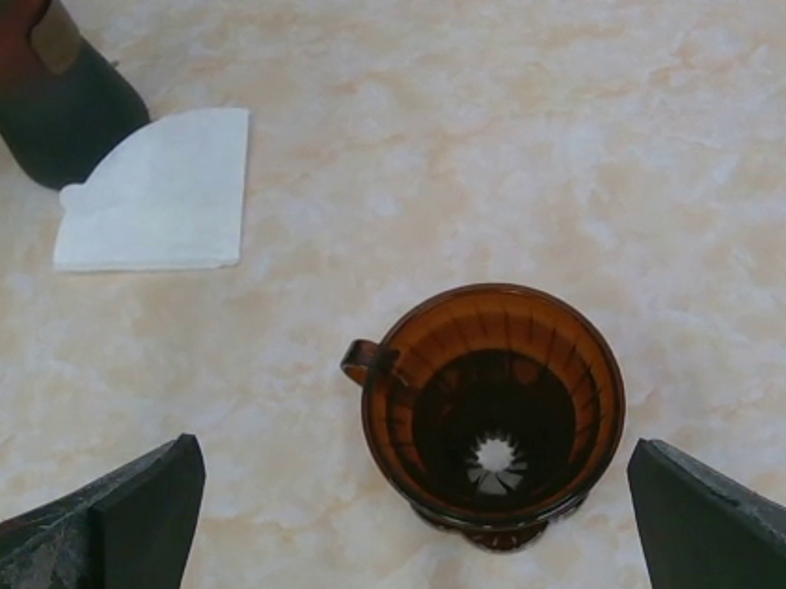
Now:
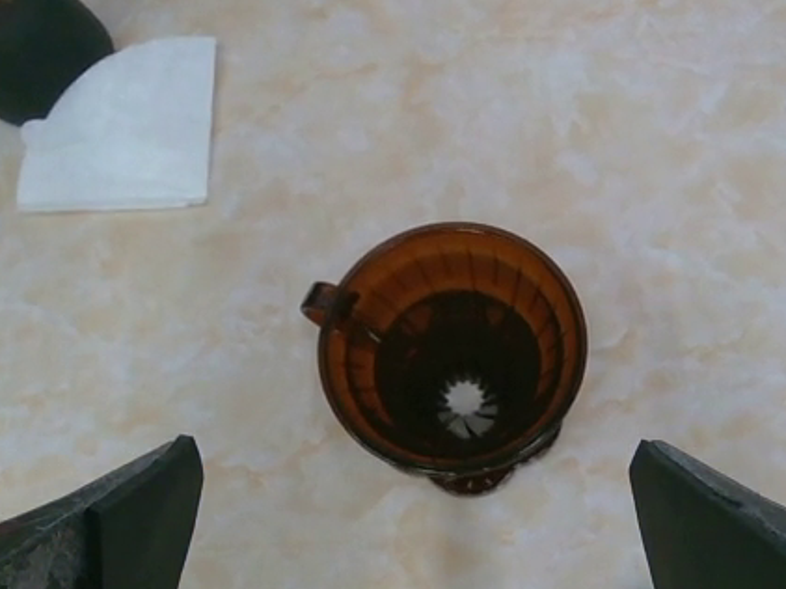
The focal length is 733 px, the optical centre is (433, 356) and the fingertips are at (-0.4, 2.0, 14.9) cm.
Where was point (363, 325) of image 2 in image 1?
[402, 381]
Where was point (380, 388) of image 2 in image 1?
[418, 443]
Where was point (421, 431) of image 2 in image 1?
[457, 485]
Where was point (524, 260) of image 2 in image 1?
[559, 319]
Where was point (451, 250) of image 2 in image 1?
[488, 310]
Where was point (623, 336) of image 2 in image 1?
[648, 394]
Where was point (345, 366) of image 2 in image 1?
[386, 420]
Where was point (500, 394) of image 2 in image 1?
[531, 451]
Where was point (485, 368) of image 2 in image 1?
[516, 425]
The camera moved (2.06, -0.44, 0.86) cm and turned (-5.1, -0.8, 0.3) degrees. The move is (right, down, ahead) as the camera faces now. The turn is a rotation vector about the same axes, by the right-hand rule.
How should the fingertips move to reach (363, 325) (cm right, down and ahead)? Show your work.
Same point in image 1: (402, 381)
Lens distortion: small
Corrected for the turn = (402, 381) rotated by (5.1, 0.8, -0.3) degrees = (412, 316)
Shift in x = 412 − 363 = 49 px
Pixels from centre = 412 − 433 = -21 px
Depth = (focal length × move right − pixels from centre × move ahead) / shift = (733 × 2.06 − (-21) × 0.86) / 49 = (1509.98 − (-18.06)) / 49 = 1528.04 / 49 = 31.2 cm
Right of the camera = (x − centre x) × depth / focal length = (363 − 433) × 31.2 / 733 = -3.0 cm
Down from the camera = (y − centre y) × depth / focal length = (325 − 356) × 31.2 / 733 = -1.3 cm
From the fingertips = (right, down, depth) − fingertips = (-3.0, -1.3, 31.2) − (-0.4, 2.0, 14.9) = (-2.6, -3.3, 16.3) cm
Between the fingers? no
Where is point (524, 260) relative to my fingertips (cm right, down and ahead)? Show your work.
Same point in image 1: (559, 319)
Lens distortion: small
Corrected for the turn = (559, 319) rotated by (5.1, 0.8, -0.3) degrees = (570, 252)
Shift in x = 570 − 524 = 46 px
Pixels from centre = 570 − 433 = 137 px
Depth = (focal length × move right − pixels from centre × move ahead) / shift = (733 × 2.06 − 137 × 0.86) / 46 = (1509.98 − 117.82) / 46 = 1392.16 / 46 = 30.3 cm
Right of the camera = (x − centre x) × depth / focal length = (524 − 433) × 30.3 / 733 = 3.8 cm
Down from the camera = (y − centre y) × depth / focal length = (260 − 356) × 30.3 / 733 = -4.0 cm
From the fingertips = (right, down, depth) − fingertips = (3.8, -4.0, 30.3) − (-0.4, 2.0, 14.9) = (4.2, -6.0, 15.4) cm
Between the fingers? no
